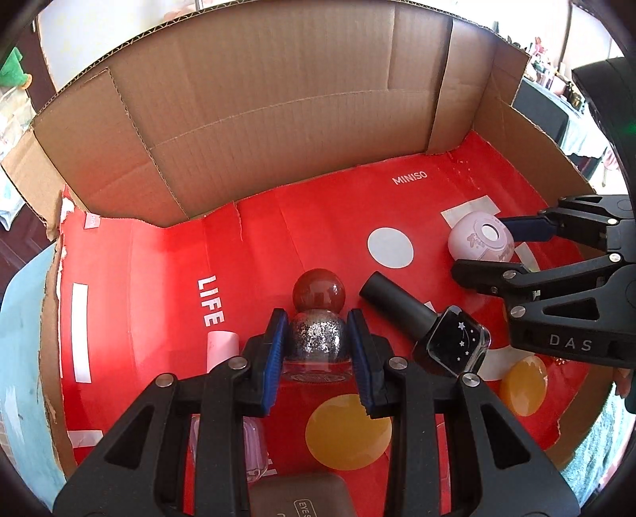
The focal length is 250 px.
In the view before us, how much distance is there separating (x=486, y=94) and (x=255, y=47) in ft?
0.64

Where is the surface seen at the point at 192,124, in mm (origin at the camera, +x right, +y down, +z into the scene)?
(-71, -74, 114)

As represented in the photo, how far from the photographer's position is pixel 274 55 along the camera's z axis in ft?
0.32

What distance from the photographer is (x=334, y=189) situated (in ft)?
0.58

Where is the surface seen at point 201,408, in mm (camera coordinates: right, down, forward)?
(-32, 43, 54)

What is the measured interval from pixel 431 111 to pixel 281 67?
0.414ft

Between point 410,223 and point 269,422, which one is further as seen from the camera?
point 410,223

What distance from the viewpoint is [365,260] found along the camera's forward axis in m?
0.15

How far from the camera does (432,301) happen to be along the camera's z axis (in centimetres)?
13.3

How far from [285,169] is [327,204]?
0.131ft

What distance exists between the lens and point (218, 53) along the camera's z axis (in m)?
0.09

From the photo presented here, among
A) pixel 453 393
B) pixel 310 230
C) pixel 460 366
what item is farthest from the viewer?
pixel 310 230

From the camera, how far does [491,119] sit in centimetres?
15.3

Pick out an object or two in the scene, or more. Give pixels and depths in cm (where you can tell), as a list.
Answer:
- cardboard box [278,119]: 13.5 cm
- round dark-red cap [318,292]: 11.4 cm
- glitter bottle [317,338]: 9.7 cm
- pink bottle [223,346]: 10.8 cm
- grey case [302,495]
- black nail-polish bottle [421,326]: 10.8 cm

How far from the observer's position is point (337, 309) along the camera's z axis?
0.380 feet

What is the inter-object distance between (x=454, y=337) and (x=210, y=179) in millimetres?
173

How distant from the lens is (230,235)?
155 millimetres

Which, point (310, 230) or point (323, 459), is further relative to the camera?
point (310, 230)
